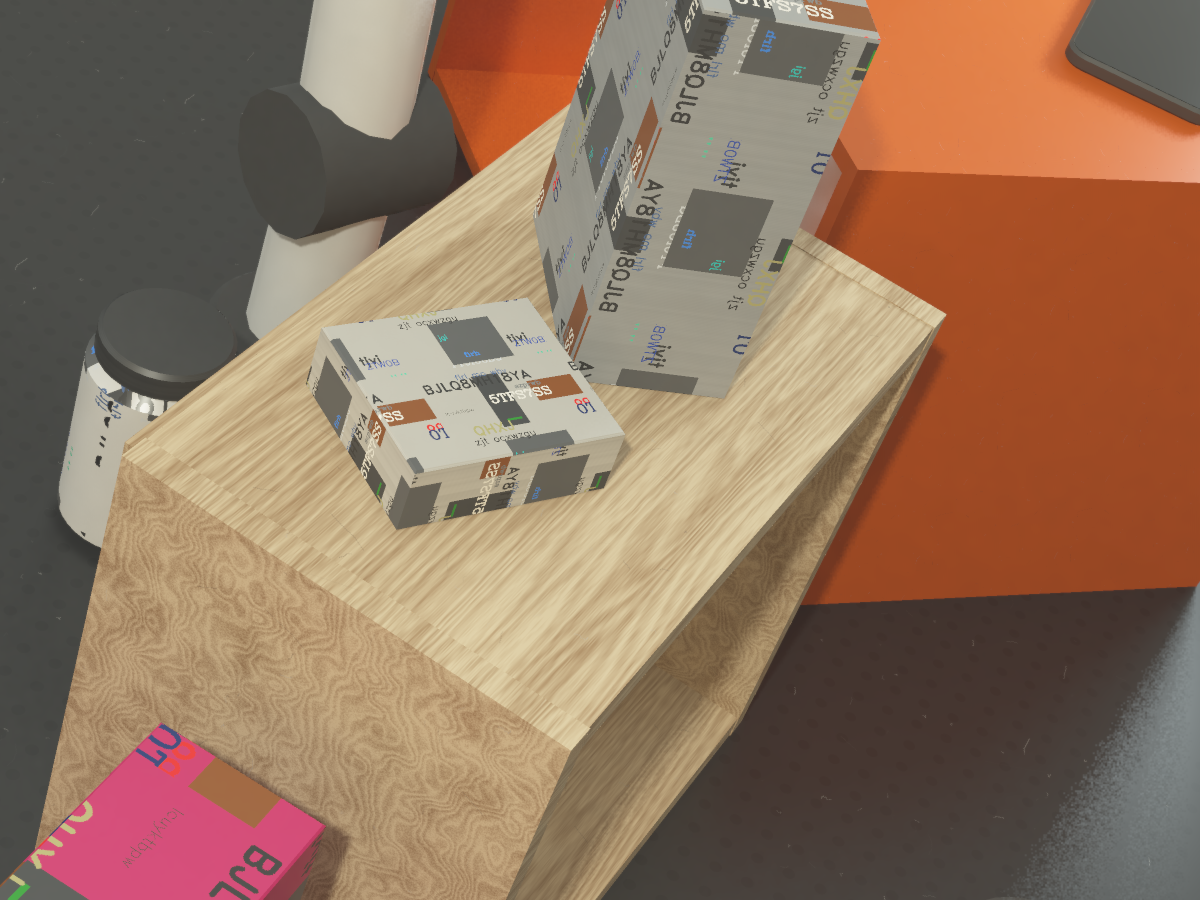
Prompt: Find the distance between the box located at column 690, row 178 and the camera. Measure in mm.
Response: about 814 millimeters

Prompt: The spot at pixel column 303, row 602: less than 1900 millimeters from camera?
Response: yes

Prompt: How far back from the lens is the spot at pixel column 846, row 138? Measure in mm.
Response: about 1011 millimeters

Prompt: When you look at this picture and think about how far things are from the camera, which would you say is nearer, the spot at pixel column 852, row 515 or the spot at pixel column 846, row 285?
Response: the spot at pixel column 846, row 285

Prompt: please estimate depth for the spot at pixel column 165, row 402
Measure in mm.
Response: about 1034 millimeters

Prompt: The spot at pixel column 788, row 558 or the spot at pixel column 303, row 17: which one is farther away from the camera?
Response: the spot at pixel column 303, row 17

